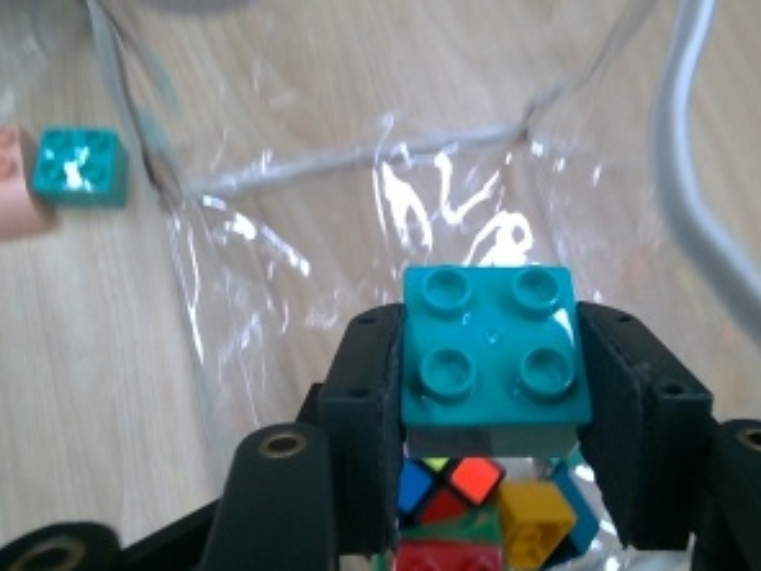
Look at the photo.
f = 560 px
For this image, determine the depth of the teal square four-stud plastic brick at (489, 348).
Answer: It's roughly 9.7 cm from the lens.
What does the yellow brick at (533, 518) measure across?
Answer: Maybe 3.0 cm.
